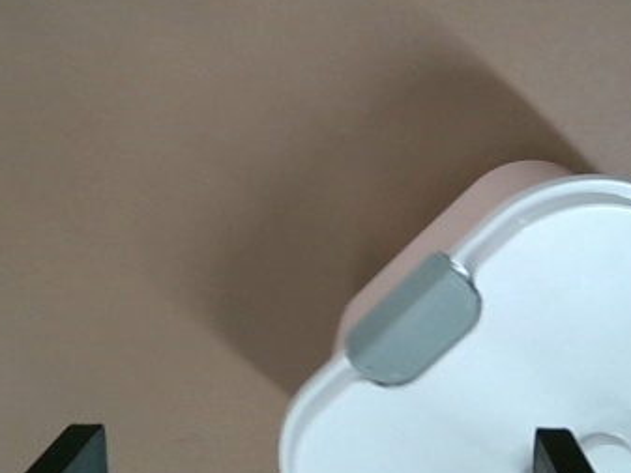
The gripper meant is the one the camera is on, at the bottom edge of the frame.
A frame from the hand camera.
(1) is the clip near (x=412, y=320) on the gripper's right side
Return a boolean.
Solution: True
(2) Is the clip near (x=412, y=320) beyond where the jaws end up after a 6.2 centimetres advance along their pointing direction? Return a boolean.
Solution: True
